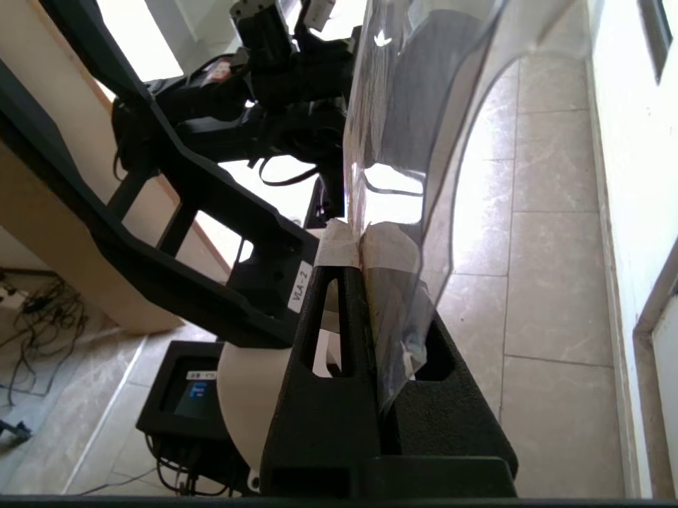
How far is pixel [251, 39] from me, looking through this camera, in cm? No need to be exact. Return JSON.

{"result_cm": 49}

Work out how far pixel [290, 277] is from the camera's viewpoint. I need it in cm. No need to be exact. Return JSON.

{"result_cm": 32}

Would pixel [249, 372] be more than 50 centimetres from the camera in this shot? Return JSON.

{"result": false}

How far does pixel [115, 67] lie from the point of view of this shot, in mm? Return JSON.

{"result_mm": 244}

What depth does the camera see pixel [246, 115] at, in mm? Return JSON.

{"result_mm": 582}

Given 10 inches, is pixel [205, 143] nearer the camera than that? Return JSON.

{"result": false}

